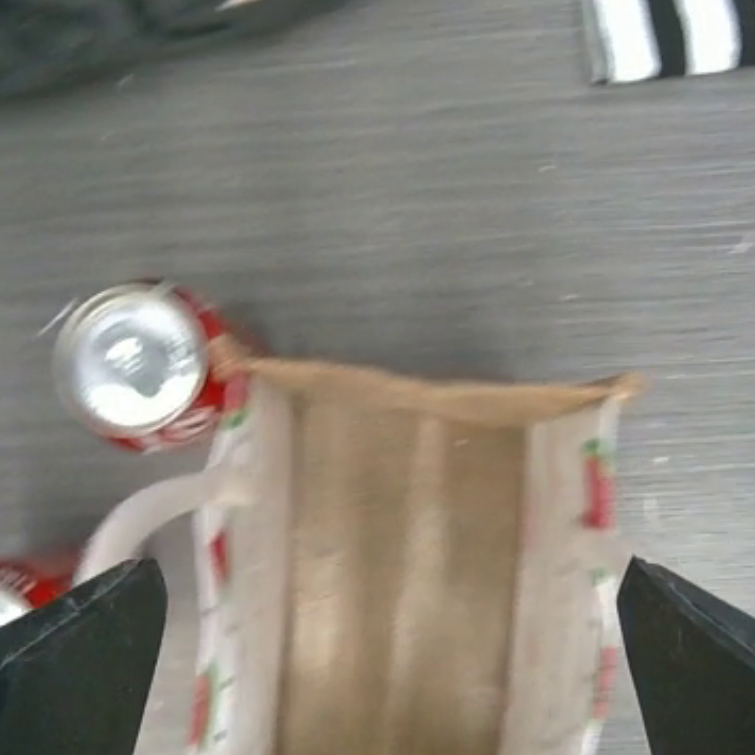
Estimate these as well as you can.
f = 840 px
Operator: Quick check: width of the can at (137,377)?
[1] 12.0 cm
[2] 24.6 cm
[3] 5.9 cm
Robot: [3]
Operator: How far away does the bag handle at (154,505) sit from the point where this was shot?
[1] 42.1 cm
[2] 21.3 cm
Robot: [2]
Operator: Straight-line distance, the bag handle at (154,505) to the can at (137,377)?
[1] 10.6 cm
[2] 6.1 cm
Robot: [1]
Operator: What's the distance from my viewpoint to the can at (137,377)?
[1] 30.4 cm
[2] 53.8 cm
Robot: [1]
